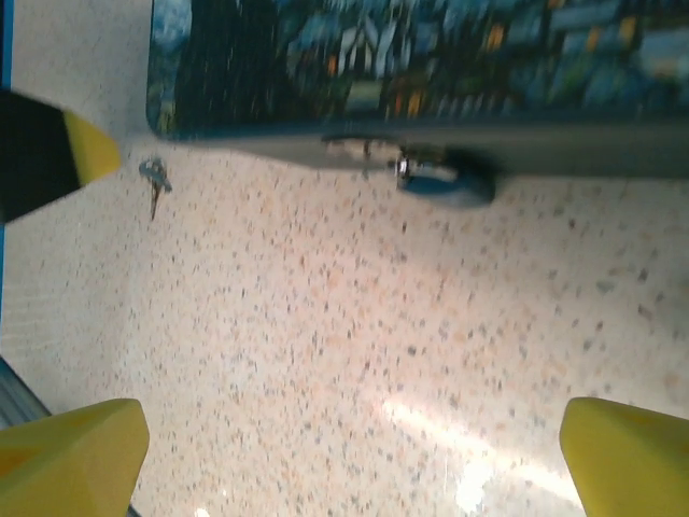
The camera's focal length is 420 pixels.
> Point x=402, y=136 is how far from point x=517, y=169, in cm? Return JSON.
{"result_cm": 5.9}
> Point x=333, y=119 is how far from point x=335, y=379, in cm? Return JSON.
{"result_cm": 12.8}
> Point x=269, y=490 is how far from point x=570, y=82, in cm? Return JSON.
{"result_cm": 22.4}
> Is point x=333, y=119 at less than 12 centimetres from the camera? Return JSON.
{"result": true}
